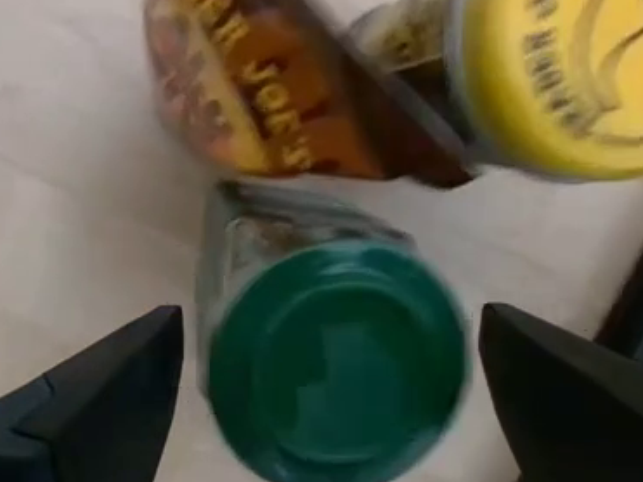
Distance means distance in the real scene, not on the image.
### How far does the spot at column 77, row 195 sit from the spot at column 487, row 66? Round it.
0.14 m

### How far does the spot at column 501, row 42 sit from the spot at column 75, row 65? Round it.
0.14 m

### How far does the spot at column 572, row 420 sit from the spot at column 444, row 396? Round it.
0.02 m

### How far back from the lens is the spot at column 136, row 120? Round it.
0.18 m

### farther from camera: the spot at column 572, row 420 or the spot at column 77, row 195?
the spot at column 77, row 195

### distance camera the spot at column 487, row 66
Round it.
0.09 m

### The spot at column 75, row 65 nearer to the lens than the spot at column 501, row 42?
nope

